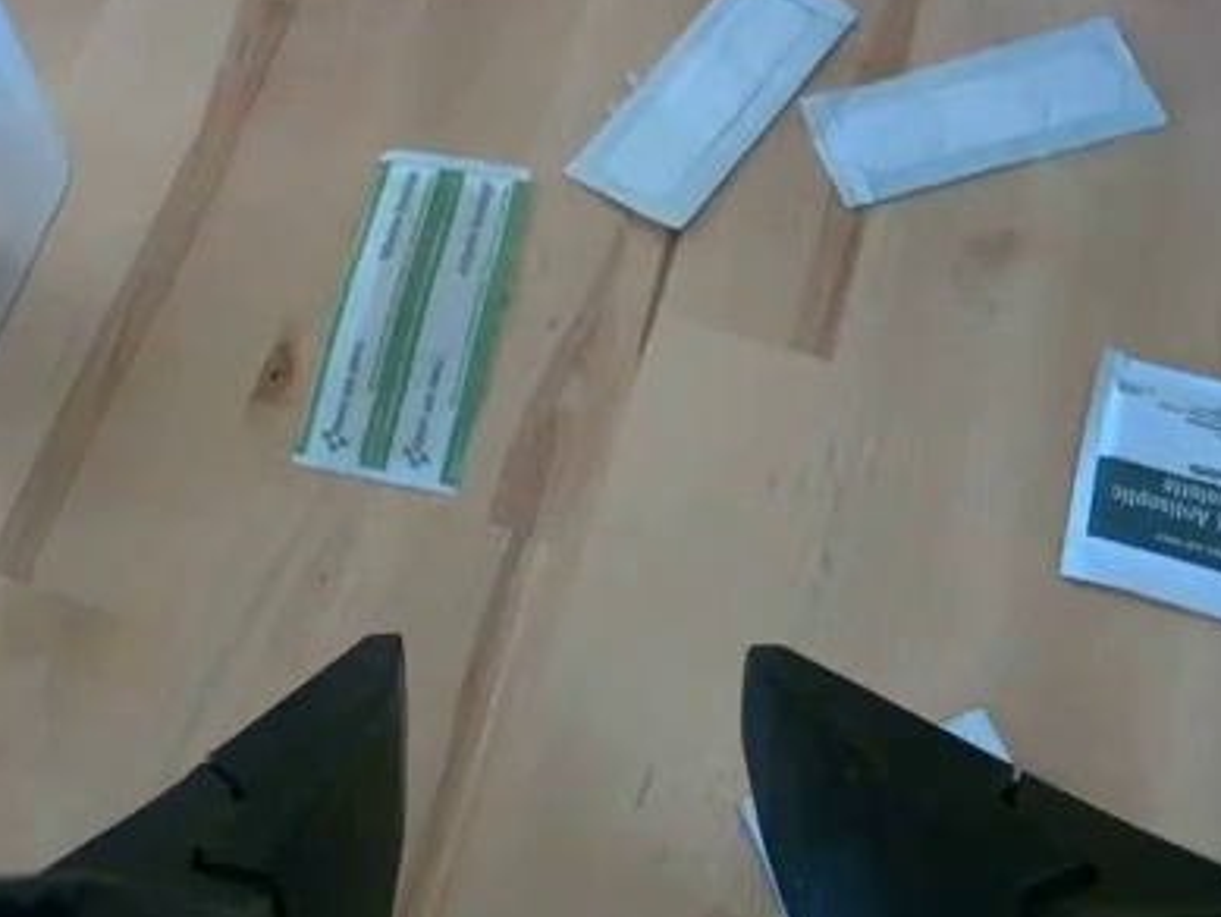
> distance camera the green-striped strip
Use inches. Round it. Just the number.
10
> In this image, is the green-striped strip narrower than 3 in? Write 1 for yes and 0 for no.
1
